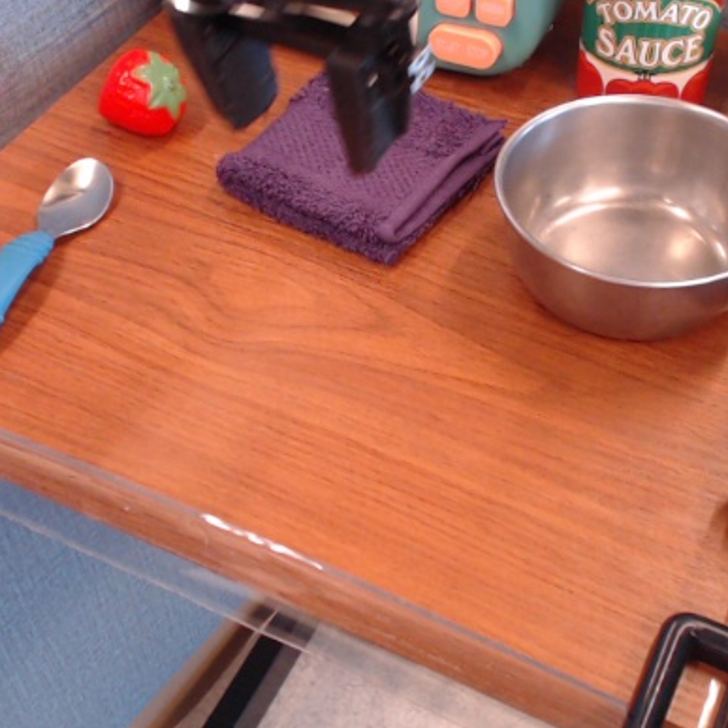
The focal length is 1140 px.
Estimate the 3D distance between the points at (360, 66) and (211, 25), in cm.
6.3
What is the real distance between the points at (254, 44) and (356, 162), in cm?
5.9
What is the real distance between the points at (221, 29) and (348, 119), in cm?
5.8
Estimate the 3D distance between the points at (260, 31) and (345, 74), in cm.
4.3
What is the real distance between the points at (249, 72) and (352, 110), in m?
0.06
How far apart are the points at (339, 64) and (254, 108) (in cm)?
7.5
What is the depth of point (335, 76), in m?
0.34
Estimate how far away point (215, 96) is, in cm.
39.2
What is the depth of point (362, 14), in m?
0.33
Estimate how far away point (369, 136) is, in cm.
35.7
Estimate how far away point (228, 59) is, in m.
0.38
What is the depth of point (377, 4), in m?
0.32
